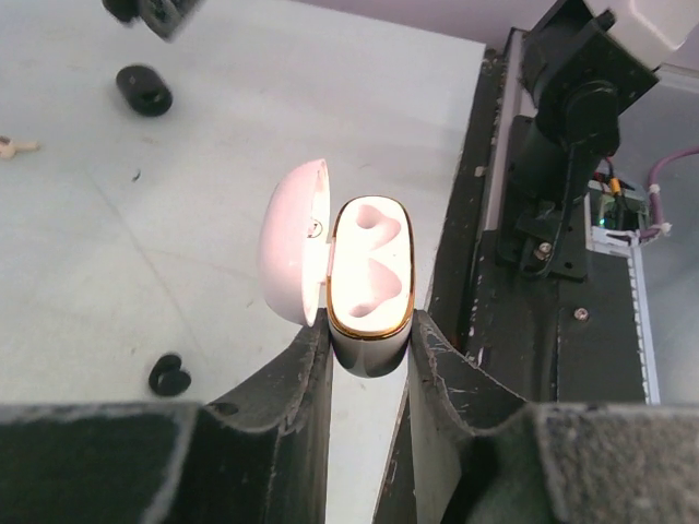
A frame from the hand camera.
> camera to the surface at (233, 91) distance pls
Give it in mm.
480 mm
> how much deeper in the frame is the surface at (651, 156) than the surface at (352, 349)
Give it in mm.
339 mm
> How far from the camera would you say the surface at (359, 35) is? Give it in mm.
571 mm
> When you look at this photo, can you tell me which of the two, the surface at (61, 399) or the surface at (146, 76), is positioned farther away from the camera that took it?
The surface at (146, 76)
